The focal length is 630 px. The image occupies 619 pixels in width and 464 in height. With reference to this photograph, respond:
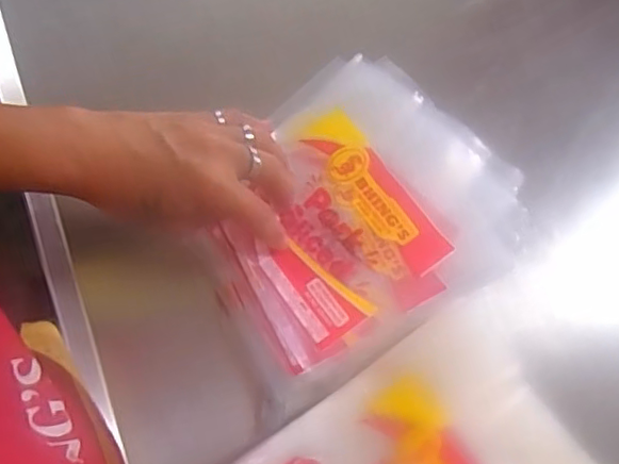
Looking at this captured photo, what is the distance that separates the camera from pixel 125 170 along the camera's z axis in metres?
0.35

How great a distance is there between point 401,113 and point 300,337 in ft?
0.57

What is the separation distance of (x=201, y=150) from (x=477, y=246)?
194mm

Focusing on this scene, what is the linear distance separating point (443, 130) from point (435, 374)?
172mm

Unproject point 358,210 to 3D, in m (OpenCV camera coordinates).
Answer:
(0.033, -0.015, 0.427)

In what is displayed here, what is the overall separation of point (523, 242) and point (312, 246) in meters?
0.14

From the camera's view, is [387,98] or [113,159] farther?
[387,98]

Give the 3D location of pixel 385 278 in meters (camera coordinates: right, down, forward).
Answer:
(0.050, 0.030, 0.415)

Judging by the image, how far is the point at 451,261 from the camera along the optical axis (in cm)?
41.9

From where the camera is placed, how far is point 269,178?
388 millimetres

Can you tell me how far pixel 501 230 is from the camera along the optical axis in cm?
42.6

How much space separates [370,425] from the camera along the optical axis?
0.37m

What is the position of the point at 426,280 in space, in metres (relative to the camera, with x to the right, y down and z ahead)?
(0.076, 0.031, 0.411)

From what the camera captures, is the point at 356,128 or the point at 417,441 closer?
the point at 417,441

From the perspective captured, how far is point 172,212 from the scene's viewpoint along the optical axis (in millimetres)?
358

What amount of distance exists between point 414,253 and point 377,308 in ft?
0.14

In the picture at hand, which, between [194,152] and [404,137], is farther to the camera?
[404,137]

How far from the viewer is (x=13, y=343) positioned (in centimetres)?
25.9

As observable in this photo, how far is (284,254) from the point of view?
415 mm

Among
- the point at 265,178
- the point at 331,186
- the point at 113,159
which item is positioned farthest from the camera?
the point at 331,186

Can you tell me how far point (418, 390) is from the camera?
1.209 feet

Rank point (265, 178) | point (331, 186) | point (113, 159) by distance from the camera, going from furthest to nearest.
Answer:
point (331, 186) → point (265, 178) → point (113, 159)

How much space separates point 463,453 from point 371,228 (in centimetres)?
15.1
